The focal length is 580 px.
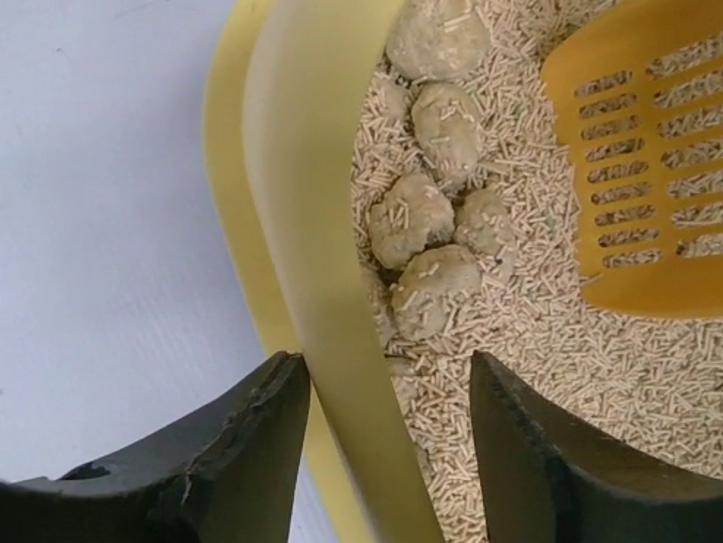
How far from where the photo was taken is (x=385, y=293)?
0.639 feet

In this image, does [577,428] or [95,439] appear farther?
[95,439]

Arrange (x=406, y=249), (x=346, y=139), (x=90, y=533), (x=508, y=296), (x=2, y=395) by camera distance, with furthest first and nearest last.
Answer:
(x=2, y=395), (x=508, y=296), (x=406, y=249), (x=346, y=139), (x=90, y=533)

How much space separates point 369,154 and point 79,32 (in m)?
0.13

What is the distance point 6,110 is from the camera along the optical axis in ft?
0.76

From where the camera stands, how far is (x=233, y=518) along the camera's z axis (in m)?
0.08

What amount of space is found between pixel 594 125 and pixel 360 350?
16.0 centimetres

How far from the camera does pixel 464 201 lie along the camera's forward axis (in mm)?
208

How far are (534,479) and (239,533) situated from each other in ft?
0.15

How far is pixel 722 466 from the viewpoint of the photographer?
239 millimetres

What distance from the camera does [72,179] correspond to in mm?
237

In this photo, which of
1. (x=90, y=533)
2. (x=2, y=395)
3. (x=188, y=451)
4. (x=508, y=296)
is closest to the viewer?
(x=90, y=533)

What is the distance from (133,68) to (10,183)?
0.225ft

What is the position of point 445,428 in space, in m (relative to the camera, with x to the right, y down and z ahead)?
(0.030, 0.055, 0.200)

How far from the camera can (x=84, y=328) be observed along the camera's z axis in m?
0.25

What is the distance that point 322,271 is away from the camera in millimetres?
107

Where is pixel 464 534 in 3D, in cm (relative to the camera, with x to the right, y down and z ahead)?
(3.8, 9.7, 20.7)

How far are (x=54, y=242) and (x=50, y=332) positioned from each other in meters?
0.04

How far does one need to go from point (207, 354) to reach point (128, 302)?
0.129 ft

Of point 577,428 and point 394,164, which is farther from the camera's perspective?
point 394,164

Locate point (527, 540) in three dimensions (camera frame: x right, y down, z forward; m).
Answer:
(0.025, 0.040, 0.083)

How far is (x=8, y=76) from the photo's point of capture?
23.1 centimetres

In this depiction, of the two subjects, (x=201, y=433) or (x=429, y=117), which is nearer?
(x=201, y=433)
